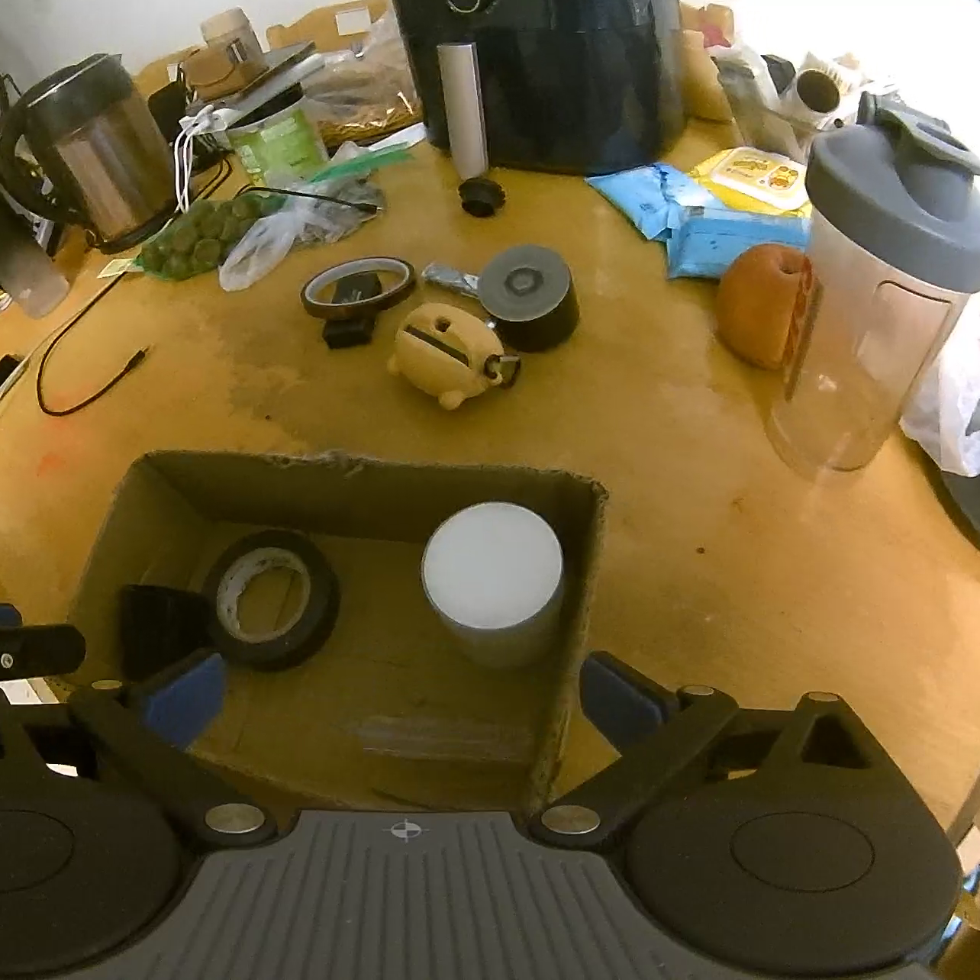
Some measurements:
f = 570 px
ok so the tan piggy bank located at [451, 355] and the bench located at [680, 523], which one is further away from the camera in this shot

The tan piggy bank

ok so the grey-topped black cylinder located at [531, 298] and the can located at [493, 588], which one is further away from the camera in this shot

The grey-topped black cylinder

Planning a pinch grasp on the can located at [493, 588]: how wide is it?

About 0.053 m

